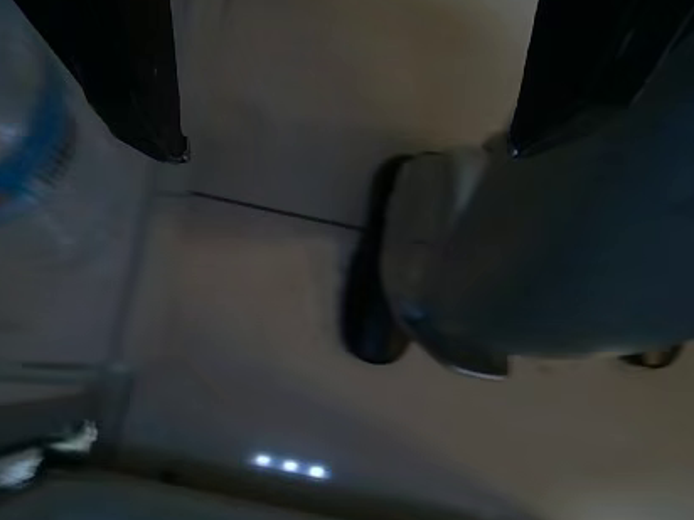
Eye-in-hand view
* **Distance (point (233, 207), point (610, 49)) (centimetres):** 55
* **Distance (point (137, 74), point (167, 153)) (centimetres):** 2
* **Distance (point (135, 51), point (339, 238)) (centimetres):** 54
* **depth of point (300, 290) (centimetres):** 61
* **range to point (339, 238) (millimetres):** 623
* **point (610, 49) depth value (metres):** 0.08
